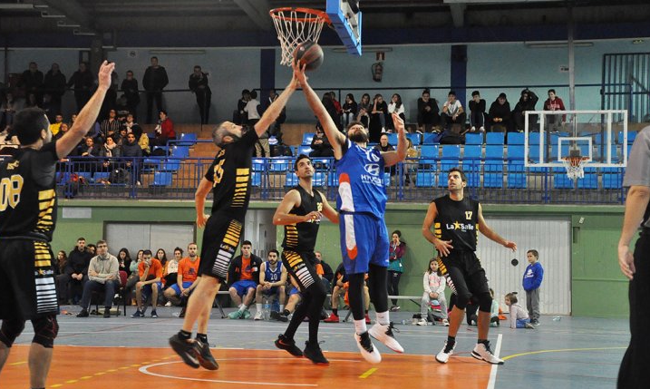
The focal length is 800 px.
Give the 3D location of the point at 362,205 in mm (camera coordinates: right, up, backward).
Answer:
(378, -111, -8152)

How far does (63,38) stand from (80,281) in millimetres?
12817

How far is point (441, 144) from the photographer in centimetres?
2426

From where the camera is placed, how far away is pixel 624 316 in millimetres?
21723

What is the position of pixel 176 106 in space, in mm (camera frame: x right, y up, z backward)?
(-5668, 3352, -30342)

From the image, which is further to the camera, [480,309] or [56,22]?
[56,22]

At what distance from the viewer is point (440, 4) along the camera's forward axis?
91.7 feet

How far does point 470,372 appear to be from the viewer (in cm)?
822

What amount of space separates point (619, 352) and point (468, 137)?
13948 millimetres

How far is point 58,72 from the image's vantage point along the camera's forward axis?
28.7 meters

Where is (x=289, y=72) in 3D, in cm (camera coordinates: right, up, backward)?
(-133, 456, -3001)

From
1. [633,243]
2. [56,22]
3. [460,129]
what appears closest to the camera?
[633,243]

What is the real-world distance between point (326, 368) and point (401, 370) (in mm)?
770

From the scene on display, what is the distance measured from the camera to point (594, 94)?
91.6 ft

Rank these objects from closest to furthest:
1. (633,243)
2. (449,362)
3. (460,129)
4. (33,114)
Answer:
(33,114), (449,362), (633,243), (460,129)

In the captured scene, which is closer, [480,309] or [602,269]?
[480,309]

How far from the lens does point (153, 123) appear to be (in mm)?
29117

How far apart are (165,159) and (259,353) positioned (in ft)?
47.7

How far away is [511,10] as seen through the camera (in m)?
28.4

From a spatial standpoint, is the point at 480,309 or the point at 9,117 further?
the point at 9,117

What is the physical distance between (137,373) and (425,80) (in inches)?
910

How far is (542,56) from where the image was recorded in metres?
28.7

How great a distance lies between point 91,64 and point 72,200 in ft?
28.3
